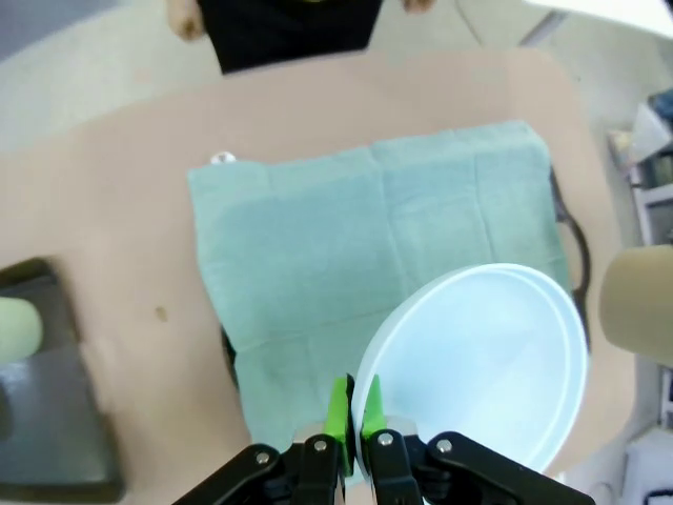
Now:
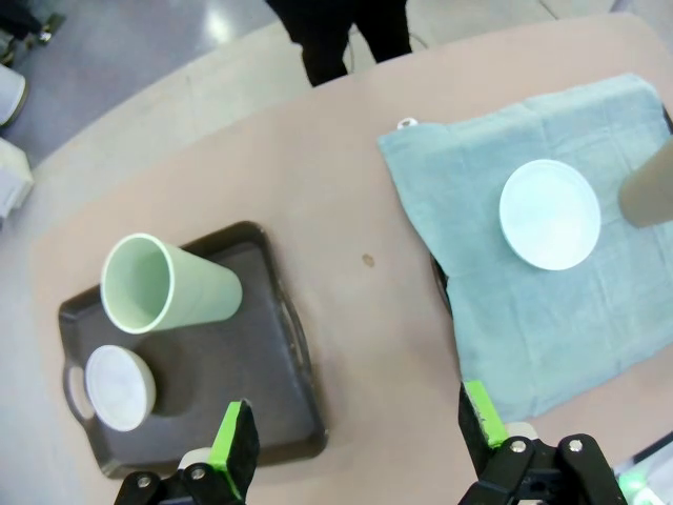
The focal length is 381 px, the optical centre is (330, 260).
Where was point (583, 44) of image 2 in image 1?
[472, 81]
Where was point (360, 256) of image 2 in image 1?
[153, 308]
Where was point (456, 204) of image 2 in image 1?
[262, 264]
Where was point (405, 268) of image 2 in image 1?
[199, 327]
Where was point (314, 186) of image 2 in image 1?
[114, 225]
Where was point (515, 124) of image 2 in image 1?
[352, 174]
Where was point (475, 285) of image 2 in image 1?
[272, 355]
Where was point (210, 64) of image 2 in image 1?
[98, 27]
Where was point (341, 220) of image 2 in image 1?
[136, 266]
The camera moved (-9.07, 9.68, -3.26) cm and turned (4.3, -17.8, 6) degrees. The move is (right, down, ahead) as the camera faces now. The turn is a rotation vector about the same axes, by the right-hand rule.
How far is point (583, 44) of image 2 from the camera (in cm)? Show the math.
Match in image 1: (472, 81)
Lens distortion: too large to triangulate
Depth ≈ 43.3 cm
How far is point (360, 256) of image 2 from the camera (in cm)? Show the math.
Match in image 1: (153, 308)
Lens distortion: too large to triangulate
Depth ≈ 43.1 cm
